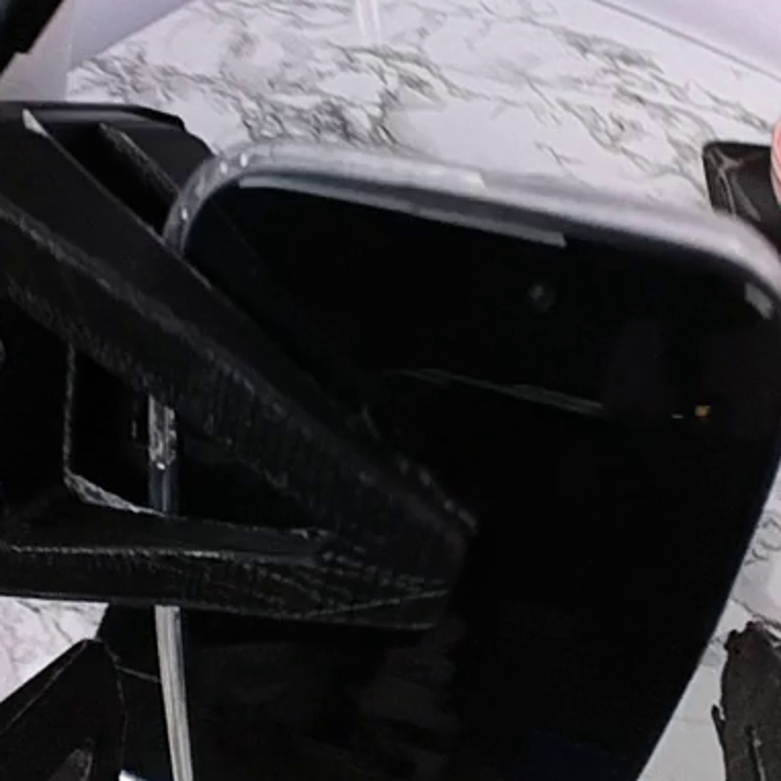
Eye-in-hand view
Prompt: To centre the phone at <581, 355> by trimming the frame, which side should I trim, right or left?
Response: left

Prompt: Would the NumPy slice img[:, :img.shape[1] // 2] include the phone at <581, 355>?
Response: no

